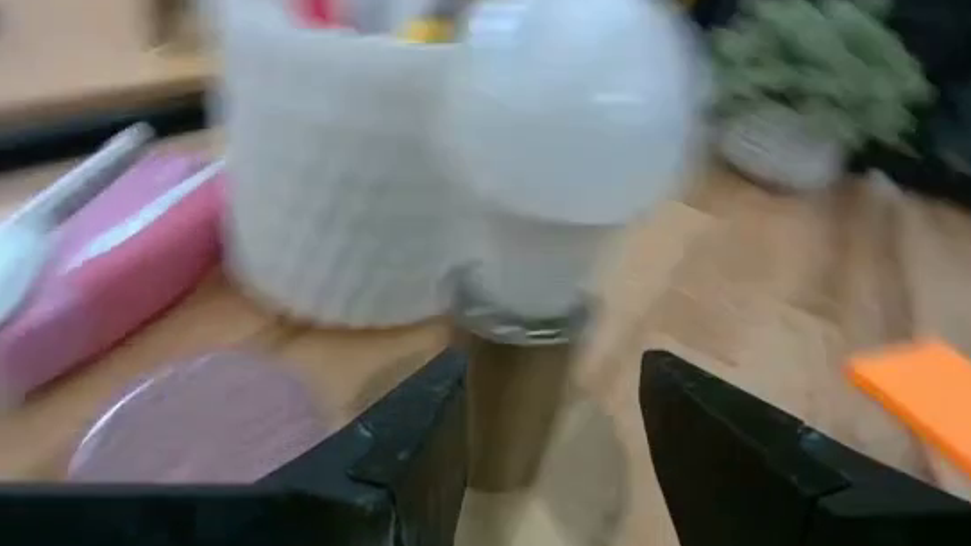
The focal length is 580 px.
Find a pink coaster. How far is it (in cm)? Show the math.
Location: (219, 419)
Endpoints: (102, 417), (319, 417)
Apparent size = 319 - 102 = 217 px
Physical size ≈ 5.4 cm
Depth = focal length * physical size / apparent size = 580 * 5.4 / 217 = 14.4 cm
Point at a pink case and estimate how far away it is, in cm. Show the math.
Location: (99, 294)
Endpoints: (60, 228), (138, 326)
Apparent size = sqrt((138 - 60)^2 + (326 - 228)^2) = 125 px
Physical size ≈ 4.7 cm
Depth = focal length * physical size / apparent size = 580 * 4.7 / 125 = 21.8 cm
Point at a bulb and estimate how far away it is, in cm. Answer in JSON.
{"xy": [576, 79], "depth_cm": 10.4}
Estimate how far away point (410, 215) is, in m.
0.22
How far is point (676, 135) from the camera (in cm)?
11.3
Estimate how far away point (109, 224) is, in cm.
22.6
